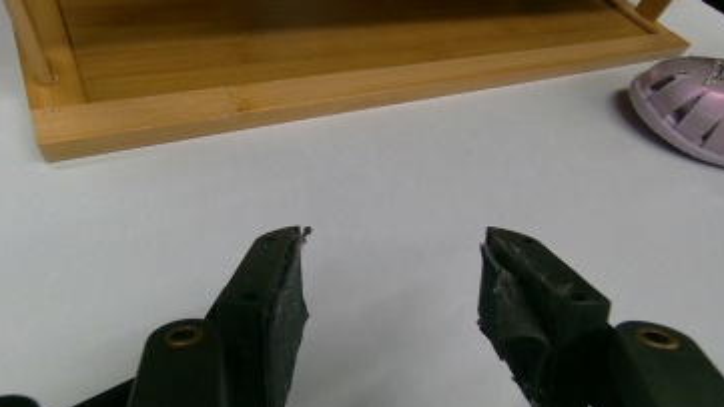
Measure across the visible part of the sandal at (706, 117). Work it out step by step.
Real size: about 6.2 cm
Edges: (702, 161), (712, 58)
Size in pixels = sqrt((712 - 702)^2 + (161 - 58)^2) = 103 px
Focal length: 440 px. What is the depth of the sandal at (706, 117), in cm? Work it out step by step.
Depth = focal length * real size / size in pixels = 440 * 6.2 / 103 = 26.5 cm
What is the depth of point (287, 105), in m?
0.207
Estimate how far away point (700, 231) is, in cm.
23.5
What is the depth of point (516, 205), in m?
0.214
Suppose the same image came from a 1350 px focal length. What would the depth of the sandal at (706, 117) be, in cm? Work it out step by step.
Depth = focal length * real size / size in pixels = 1350 * 6.2 / 103 = 81.3 cm
